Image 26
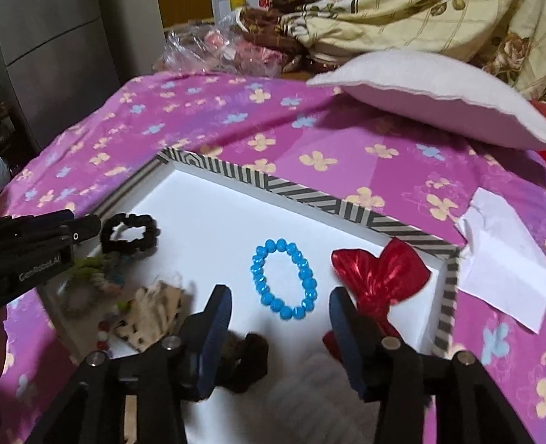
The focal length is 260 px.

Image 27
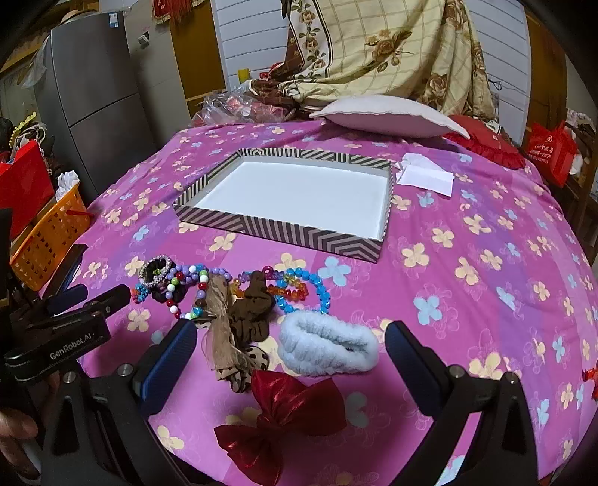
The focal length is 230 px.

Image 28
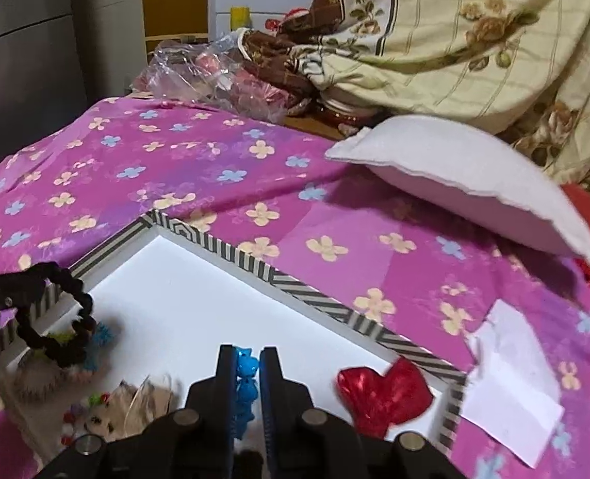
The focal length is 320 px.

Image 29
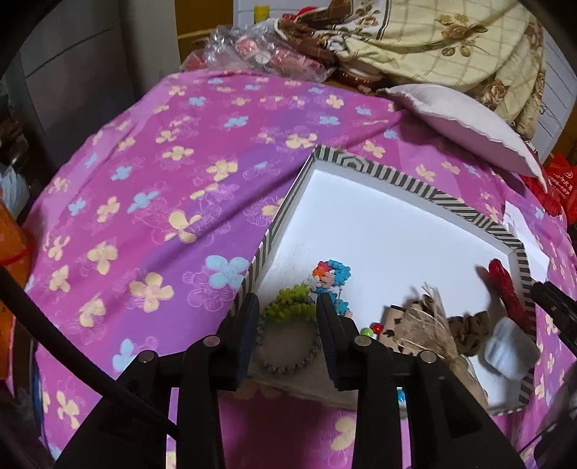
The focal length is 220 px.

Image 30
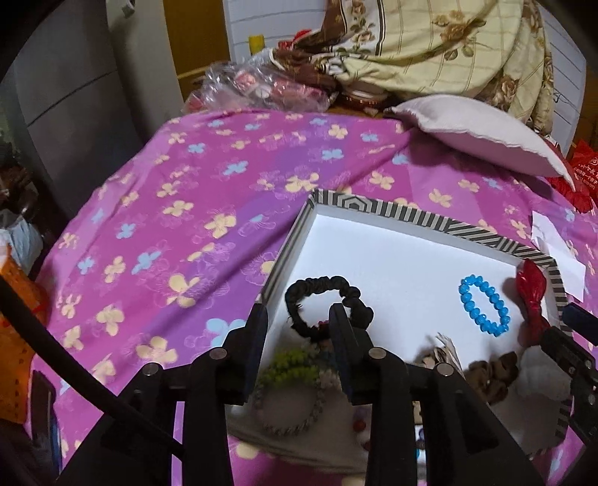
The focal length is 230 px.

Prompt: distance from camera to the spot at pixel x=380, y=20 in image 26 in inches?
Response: 21.0 in

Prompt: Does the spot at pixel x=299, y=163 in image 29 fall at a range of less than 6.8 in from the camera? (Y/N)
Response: N

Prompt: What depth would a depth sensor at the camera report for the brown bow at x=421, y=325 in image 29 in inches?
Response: 5.5 in

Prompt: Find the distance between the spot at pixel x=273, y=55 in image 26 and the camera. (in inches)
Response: 24.5 in

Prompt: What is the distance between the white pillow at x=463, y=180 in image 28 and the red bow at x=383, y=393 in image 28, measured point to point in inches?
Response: 9.6 in

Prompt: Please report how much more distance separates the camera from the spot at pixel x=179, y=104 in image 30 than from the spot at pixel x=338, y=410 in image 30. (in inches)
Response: 33.3 in

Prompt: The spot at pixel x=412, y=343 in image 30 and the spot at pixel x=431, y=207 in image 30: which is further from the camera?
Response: the spot at pixel x=431, y=207 in image 30

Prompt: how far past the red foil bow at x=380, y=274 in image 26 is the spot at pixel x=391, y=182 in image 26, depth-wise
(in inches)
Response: 3.9 in

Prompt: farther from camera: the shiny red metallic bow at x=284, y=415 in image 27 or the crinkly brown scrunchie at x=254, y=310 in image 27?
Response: the crinkly brown scrunchie

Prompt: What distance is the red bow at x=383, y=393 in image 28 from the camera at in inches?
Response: 7.8 in

